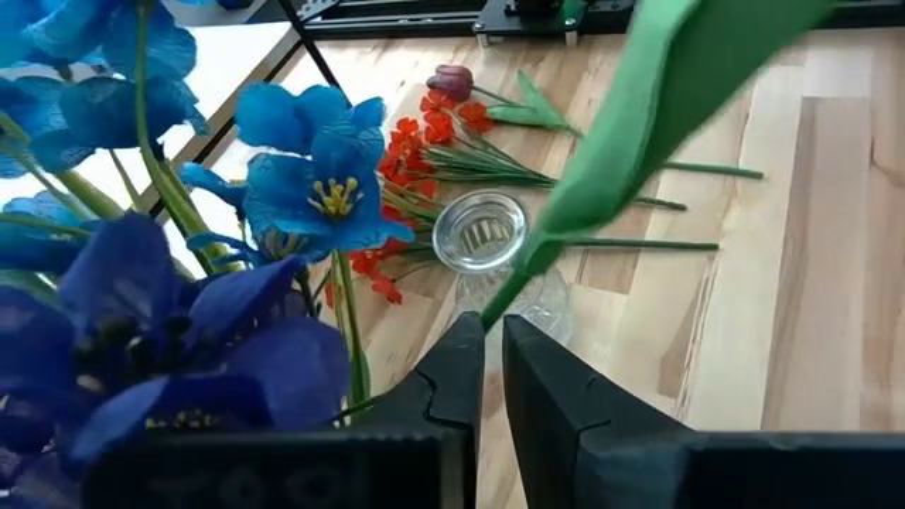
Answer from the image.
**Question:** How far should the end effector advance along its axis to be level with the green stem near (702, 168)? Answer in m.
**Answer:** 0.268 metres

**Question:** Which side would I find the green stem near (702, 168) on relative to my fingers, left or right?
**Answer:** Right

